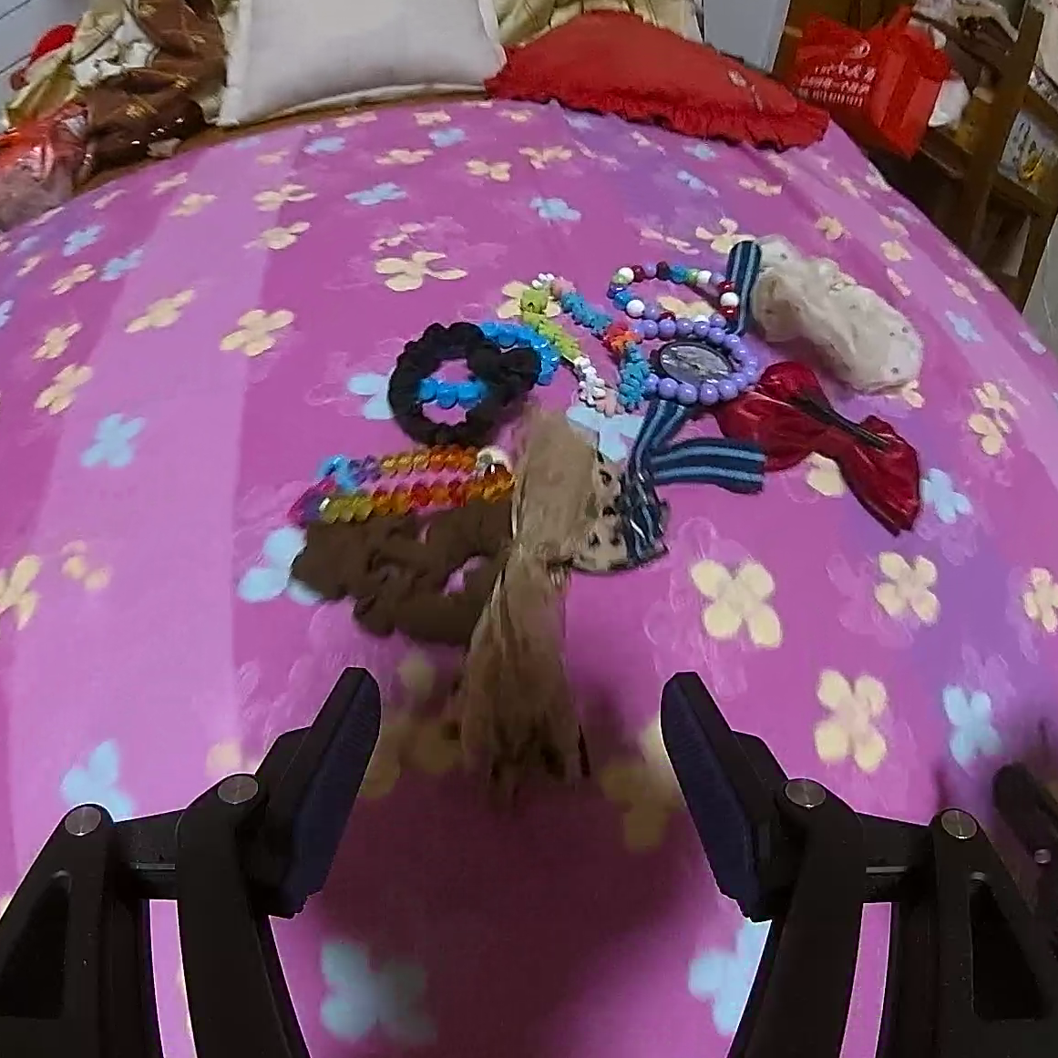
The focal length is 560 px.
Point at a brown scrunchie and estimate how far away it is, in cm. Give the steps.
Position in the image: (396, 567)
Opposite edges: (401, 516), (401, 633)
Size in pixels = 633 - 516 = 117 px
Physical size ≈ 3.8 cm
Depth = focal length × physical size / size in pixels = 560 × 3.8 / 117 = 18.2 cm
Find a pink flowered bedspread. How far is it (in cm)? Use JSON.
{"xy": [143, 370], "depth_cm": 24.4}
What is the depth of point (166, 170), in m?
0.393
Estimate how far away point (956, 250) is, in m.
0.427
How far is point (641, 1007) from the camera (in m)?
0.127
